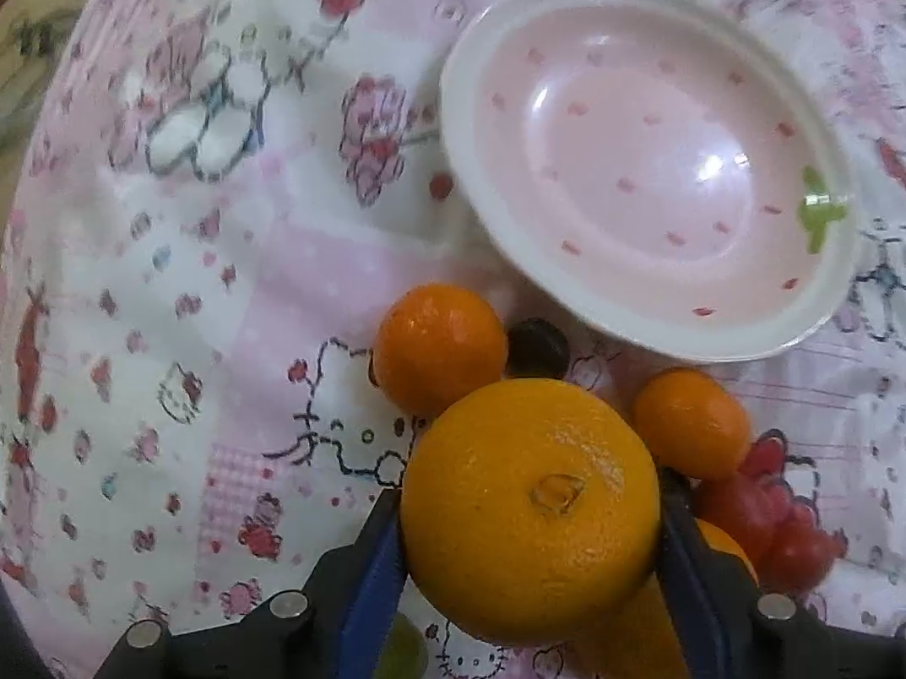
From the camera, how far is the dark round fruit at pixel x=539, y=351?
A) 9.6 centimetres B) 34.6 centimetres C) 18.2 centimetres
C)

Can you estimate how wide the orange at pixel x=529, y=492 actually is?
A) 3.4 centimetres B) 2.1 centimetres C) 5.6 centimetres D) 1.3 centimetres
C)

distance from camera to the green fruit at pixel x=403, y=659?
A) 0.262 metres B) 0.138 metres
B)

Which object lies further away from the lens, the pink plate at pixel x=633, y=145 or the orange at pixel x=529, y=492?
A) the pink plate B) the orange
A)

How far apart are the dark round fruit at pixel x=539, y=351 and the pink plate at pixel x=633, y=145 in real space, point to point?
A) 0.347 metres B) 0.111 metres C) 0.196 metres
B)

